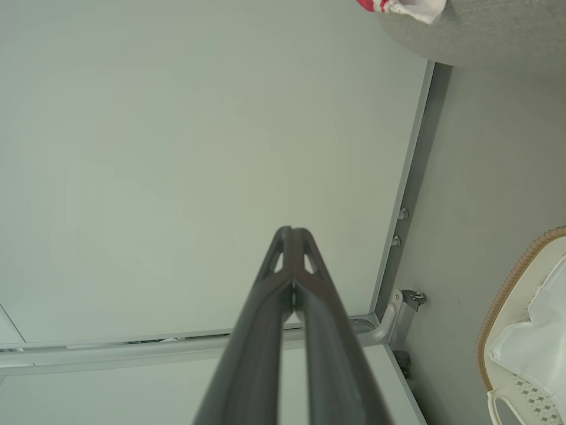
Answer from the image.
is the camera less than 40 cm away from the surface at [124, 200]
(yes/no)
no
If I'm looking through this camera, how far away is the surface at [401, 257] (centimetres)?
Depth: 100.5 cm.
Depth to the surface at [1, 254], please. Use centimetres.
72.1 cm or so.
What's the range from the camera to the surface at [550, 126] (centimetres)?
It's roughly 49.4 cm from the lens.
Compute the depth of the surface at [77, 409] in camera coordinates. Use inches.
I'd say 29.0 in.
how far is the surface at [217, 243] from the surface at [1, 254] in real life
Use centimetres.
They're about 56.1 cm apart.
